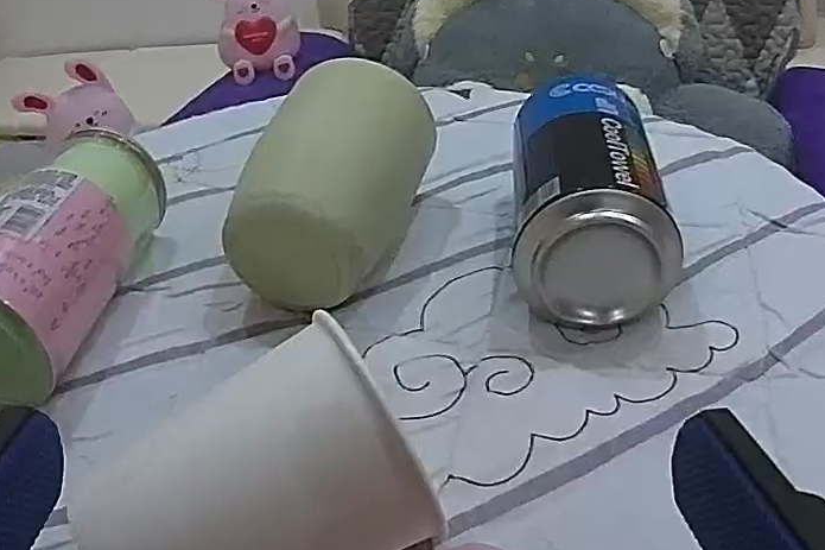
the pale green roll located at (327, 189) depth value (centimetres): 28.2
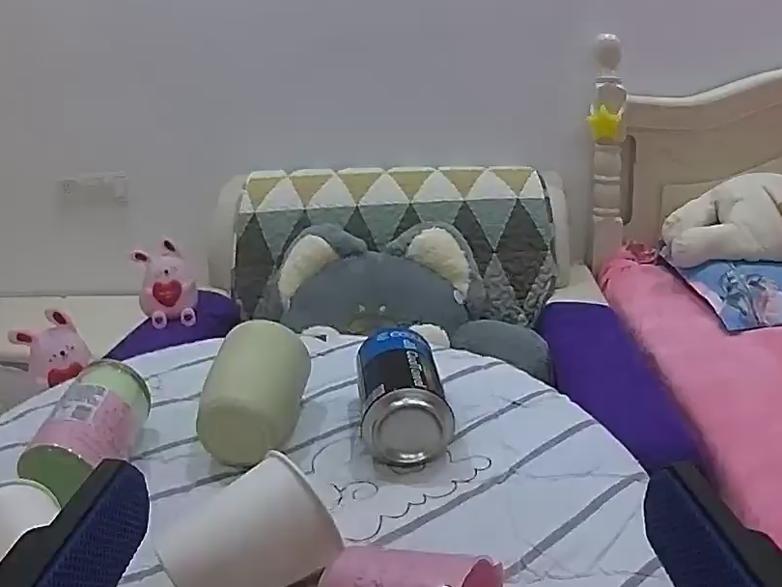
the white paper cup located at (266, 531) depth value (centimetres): 27.2
